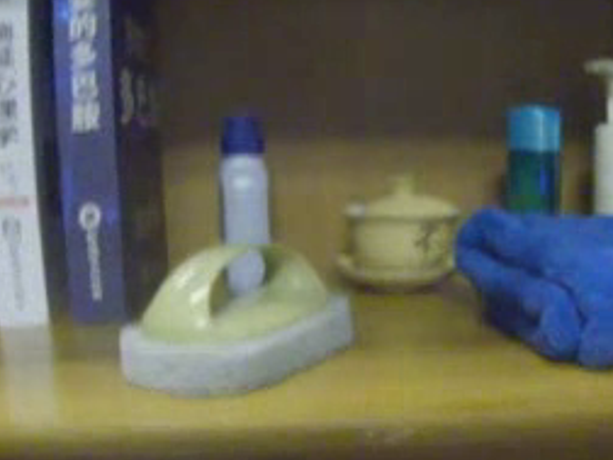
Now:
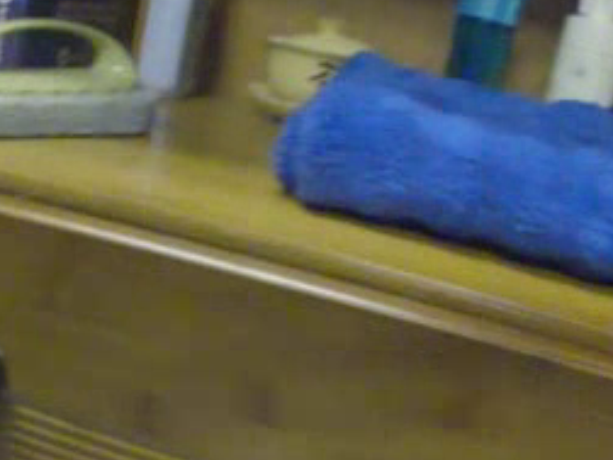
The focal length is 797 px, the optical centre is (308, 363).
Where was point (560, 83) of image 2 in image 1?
[611, 191]
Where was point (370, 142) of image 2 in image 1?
out of view
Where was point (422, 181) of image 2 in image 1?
out of view
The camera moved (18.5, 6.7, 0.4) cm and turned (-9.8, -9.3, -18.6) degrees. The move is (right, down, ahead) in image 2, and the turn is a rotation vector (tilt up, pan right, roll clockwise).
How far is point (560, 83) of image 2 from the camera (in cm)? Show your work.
In image 1: (611, 191)
Lens distortion: too large to triangulate
Depth by eye: about 45.8 cm
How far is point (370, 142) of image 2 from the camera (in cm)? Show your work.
In image 1: out of view, so can't triangulate
Depth by eye: about 28.8 cm
